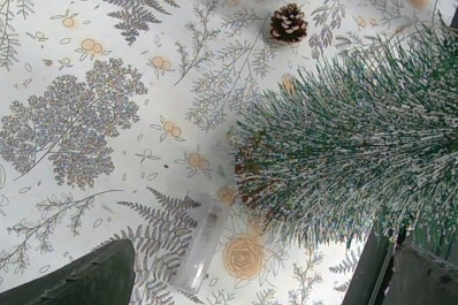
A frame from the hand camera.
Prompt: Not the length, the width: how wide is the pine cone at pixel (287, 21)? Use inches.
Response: 1.4 in

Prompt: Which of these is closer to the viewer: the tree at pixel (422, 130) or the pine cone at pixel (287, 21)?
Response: The tree

